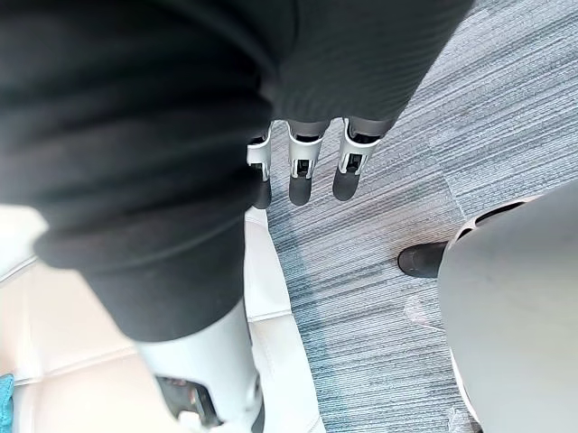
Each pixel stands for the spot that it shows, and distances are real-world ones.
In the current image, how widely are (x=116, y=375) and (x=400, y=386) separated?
508 millimetres

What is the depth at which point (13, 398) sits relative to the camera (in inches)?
16.14

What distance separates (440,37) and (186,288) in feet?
0.274

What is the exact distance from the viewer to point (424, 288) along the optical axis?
1.765ft

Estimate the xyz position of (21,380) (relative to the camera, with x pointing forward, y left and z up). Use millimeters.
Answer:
(403, 398, -234)

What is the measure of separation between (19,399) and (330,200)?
65.1cm

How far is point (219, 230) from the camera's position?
0.205ft

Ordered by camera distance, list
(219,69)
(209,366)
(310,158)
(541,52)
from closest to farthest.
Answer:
(219,69), (209,366), (310,158), (541,52)

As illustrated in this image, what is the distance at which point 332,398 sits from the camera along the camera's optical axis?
594 millimetres

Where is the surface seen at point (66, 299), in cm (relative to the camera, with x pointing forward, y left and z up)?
(36.7, 29.4, -9.8)

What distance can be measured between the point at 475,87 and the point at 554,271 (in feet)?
1.838

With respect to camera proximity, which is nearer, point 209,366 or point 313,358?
point 209,366

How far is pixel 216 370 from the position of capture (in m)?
0.078

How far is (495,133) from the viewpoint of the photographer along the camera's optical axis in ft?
1.682

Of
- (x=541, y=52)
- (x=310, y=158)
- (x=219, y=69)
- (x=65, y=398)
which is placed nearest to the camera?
(x=219, y=69)

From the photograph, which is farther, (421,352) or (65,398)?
(421,352)

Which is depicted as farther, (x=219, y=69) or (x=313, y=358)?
(x=313, y=358)

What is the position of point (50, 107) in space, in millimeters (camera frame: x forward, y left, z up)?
(40, 35, 18)

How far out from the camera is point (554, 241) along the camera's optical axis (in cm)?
13.3

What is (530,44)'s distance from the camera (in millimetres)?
502

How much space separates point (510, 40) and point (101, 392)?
0.887 metres

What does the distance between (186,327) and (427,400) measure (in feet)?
2.075

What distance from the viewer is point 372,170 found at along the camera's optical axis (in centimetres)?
60.0
